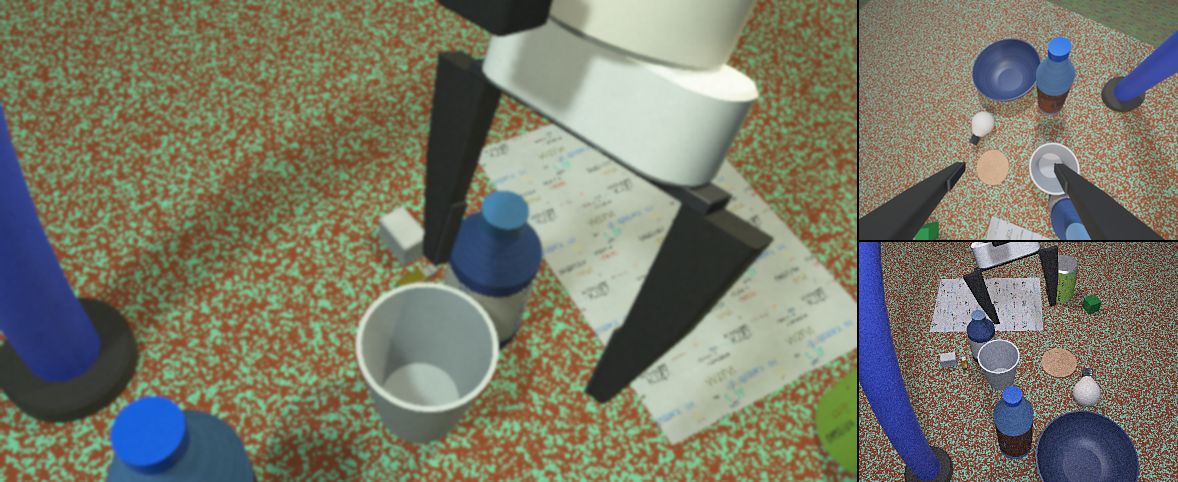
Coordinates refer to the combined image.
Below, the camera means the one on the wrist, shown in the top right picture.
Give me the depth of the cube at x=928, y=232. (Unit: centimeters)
~31.0 centimeters
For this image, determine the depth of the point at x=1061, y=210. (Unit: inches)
~8.5 inches
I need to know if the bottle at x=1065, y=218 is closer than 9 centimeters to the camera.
nope
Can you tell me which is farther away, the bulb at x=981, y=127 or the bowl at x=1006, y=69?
the bowl
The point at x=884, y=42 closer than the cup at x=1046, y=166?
nope
